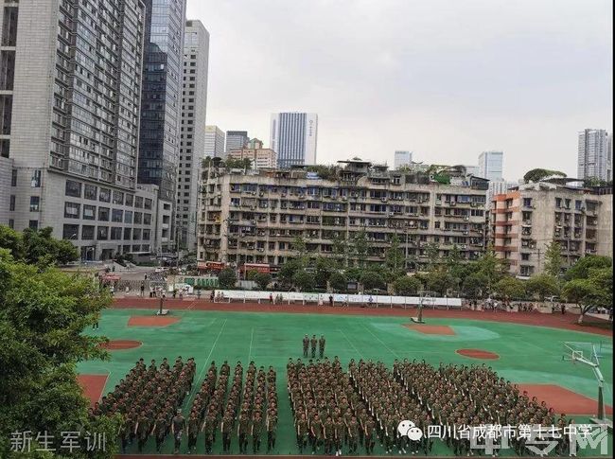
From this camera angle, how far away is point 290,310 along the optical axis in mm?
41500

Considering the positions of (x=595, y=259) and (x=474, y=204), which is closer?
(x=595, y=259)

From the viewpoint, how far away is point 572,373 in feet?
80.3

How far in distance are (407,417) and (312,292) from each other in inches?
1292

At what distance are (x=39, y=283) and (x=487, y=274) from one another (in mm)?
46951

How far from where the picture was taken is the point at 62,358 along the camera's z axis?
12125mm

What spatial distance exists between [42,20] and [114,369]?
1997 inches

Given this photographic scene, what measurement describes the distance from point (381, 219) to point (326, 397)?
49160 millimetres

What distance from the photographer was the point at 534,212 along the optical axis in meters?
62.8

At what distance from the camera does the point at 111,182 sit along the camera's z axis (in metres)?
72.9

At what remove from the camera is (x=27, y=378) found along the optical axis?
32.4ft

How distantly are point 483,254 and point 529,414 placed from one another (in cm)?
5081

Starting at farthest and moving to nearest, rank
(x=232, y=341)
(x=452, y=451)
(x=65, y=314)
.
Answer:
(x=232, y=341), (x=452, y=451), (x=65, y=314)

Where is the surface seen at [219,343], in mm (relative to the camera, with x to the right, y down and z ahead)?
(-4838, 6209, 28156)

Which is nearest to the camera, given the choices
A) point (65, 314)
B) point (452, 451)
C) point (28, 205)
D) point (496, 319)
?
point (65, 314)

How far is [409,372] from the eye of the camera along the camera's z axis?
19.6m

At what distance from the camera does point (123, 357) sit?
24.2 meters

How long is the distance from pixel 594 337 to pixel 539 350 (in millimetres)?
8209

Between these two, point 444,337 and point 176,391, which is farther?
point 444,337

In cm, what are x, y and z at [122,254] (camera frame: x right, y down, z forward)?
(-2762, 367, 7688)

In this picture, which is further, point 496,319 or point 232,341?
point 496,319

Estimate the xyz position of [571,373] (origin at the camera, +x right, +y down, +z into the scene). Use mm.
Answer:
(12531, 6839, 24484)

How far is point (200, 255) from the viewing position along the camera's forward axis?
219ft
